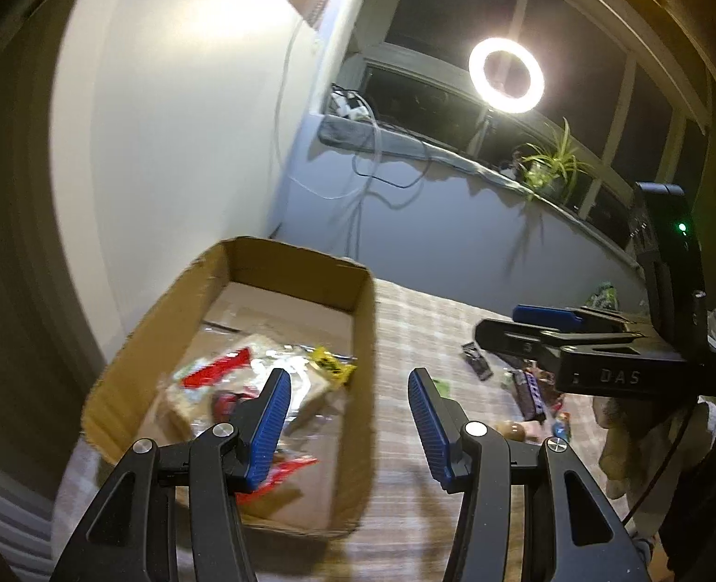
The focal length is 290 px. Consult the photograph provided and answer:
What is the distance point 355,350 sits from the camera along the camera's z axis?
27.0 cm

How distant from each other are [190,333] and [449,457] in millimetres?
244

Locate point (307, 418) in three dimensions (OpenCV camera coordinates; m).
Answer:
(-0.038, 0.097, 0.198)

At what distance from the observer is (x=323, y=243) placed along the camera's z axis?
0.819 m

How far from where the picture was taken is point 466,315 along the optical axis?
1.337ft

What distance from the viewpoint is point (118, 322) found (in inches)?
7.04

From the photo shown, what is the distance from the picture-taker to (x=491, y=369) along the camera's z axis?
32.4cm

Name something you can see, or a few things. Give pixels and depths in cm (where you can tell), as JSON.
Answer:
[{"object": "plant", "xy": [549, 164], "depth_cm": 64.7}, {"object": "ring light", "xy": [505, 75]}, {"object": "cardboard box", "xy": [361, 346]}, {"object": "small yellow packet", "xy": [329, 365]}]

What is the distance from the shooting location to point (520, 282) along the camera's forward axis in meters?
0.838

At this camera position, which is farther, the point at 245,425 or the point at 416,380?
the point at 416,380

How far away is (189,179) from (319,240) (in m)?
0.566

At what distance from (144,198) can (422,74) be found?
143.5 cm

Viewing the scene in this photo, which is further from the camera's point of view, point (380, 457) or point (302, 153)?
point (302, 153)

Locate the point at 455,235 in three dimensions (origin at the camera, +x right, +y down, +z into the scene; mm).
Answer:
(281, -160, 775)

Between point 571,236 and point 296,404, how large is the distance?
96.1 cm

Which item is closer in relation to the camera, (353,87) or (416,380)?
(416,380)

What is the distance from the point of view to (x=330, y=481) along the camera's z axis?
0.170m

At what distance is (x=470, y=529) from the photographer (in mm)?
40
